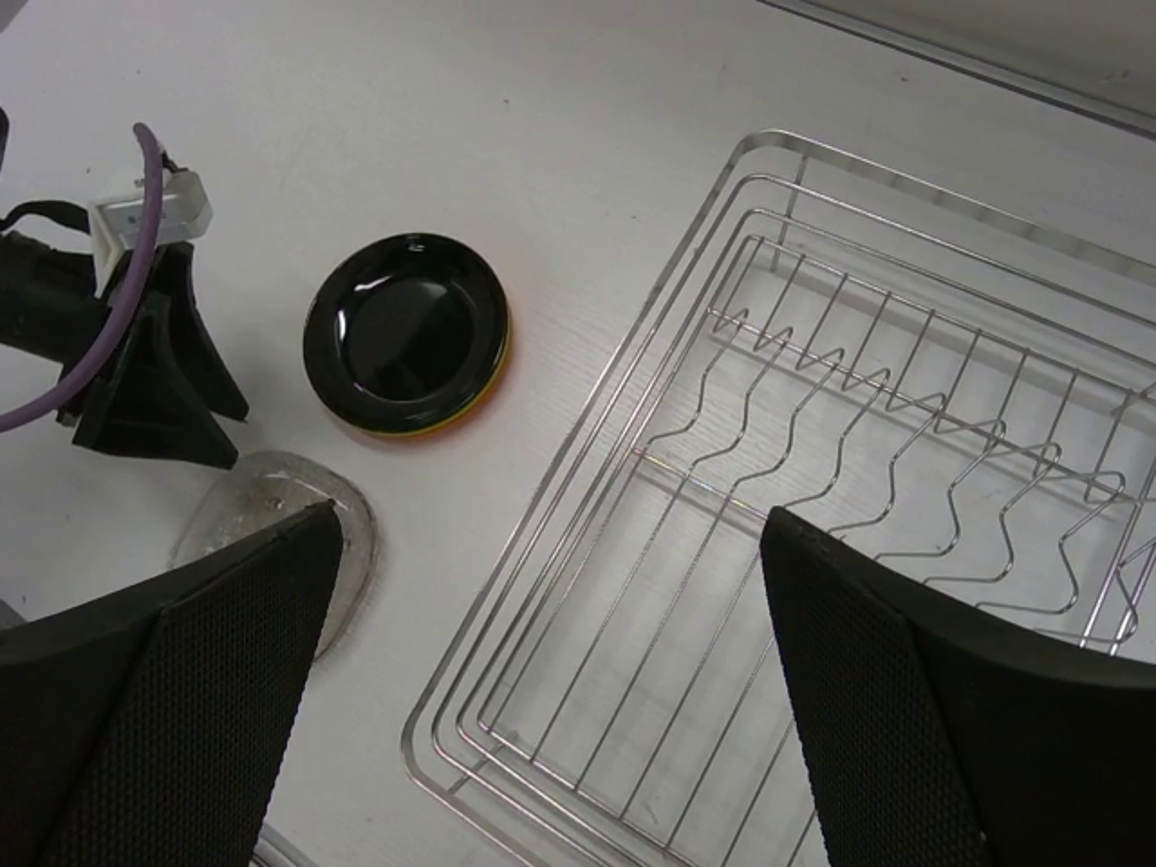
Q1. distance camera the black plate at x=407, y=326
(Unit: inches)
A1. ~20.1 in.

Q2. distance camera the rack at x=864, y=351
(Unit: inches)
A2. ~18.6 in.

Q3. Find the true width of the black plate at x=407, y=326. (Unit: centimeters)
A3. ~15.0 cm.

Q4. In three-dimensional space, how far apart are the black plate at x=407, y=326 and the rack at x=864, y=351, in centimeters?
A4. ~31.8 cm.

